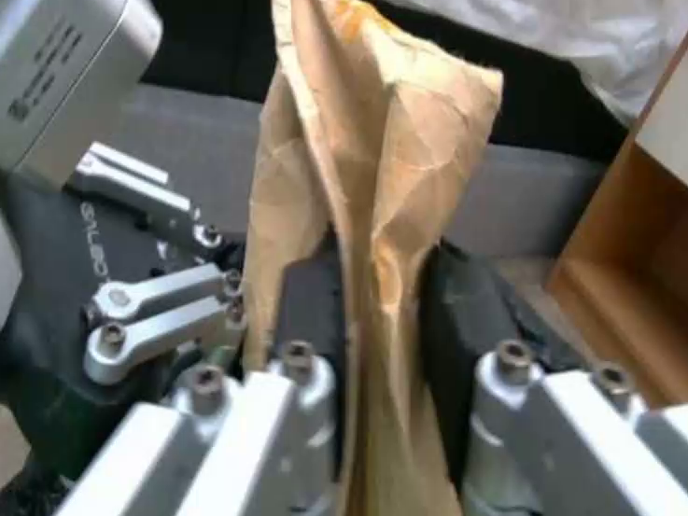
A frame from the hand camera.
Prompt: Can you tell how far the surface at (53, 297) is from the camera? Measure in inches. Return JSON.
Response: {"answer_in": 4.7}

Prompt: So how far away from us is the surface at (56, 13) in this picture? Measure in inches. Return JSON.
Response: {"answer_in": 4.0}

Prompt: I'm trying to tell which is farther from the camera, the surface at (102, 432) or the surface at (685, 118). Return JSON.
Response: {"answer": "surface at (685, 118)"}

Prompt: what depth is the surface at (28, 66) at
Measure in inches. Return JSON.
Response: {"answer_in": 4.0}

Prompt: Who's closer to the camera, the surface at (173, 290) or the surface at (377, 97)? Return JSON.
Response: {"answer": "surface at (377, 97)"}

